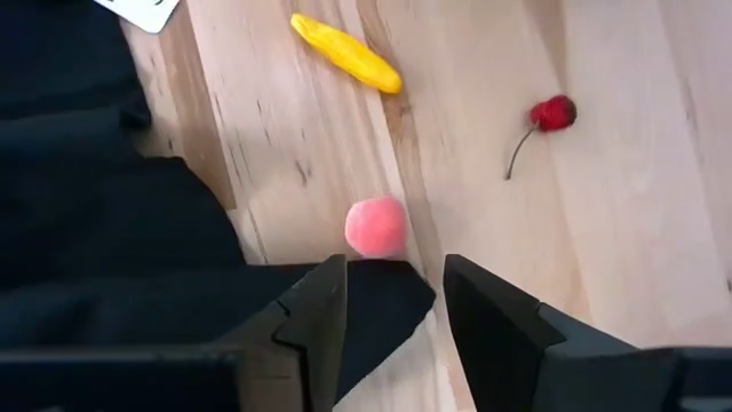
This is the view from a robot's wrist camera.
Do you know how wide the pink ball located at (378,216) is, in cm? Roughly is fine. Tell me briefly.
Best guess: 3 cm.
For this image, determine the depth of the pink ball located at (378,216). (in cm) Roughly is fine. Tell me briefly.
Depth: 19 cm.
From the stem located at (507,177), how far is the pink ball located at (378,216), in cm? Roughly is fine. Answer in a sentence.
The distance is about 8 cm.
